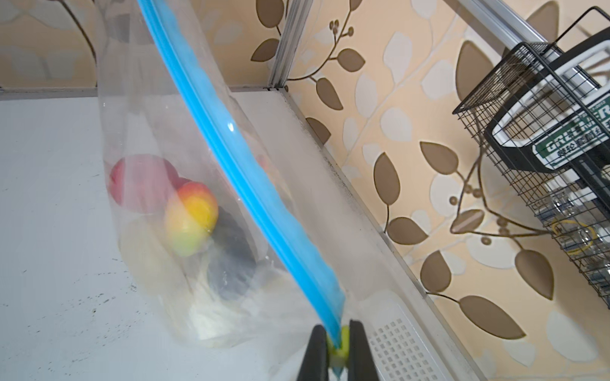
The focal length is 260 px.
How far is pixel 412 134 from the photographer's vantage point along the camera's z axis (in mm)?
502

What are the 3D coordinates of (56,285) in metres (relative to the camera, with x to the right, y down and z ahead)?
(-0.297, 0.109, 0.353)

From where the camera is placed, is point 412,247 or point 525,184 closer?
point 525,184

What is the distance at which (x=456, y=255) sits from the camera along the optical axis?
0.49 m

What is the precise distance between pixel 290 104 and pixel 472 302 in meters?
0.65

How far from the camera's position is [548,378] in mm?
406

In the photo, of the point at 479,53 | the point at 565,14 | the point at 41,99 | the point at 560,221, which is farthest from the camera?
the point at 41,99

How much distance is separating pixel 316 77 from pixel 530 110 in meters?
0.52

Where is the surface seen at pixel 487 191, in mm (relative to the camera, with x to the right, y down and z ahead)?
(325, 2, 417)

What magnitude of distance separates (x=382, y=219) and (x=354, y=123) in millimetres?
231

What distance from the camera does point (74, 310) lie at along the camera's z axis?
13.56 inches

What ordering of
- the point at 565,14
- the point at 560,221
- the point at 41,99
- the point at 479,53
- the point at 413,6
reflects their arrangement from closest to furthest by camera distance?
the point at 560,221 < the point at 565,14 < the point at 479,53 < the point at 413,6 < the point at 41,99

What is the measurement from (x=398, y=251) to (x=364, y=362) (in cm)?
57.8

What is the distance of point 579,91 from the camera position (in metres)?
0.20

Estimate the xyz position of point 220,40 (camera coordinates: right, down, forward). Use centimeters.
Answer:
(-19.0, -32.6, 62.9)

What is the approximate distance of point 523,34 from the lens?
31.6cm

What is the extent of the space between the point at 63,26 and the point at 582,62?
715 mm

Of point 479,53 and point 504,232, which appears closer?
point 479,53

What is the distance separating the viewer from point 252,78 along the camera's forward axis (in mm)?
764

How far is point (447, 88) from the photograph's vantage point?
43.0cm

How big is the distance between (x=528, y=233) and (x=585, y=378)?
0.24 meters

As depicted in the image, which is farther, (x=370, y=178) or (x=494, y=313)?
(x=370, y=178)

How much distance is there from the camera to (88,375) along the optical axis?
0.32m
